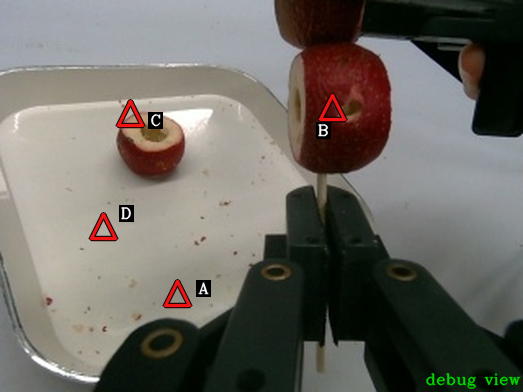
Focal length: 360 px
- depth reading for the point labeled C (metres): 0.194
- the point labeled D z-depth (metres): 0.147
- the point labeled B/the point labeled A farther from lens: point labeled A
